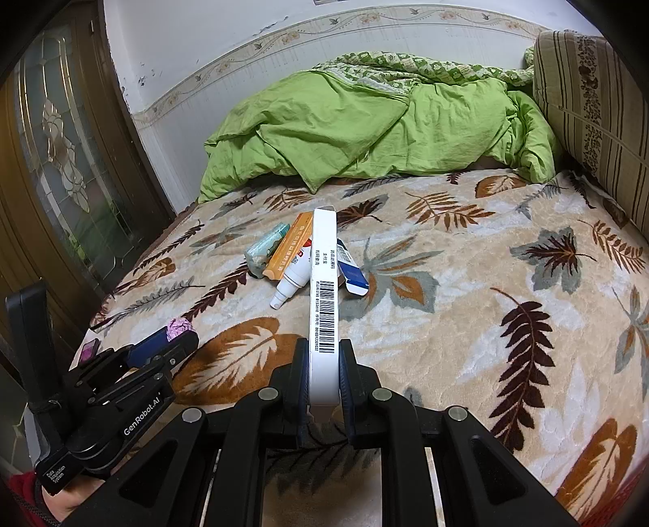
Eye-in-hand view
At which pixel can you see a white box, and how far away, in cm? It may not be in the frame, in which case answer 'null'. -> x=323, y=300, 12 centimeters
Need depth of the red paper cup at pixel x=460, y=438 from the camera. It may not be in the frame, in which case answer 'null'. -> null
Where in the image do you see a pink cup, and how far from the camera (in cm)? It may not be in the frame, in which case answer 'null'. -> null
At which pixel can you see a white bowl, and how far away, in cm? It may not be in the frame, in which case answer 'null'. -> null
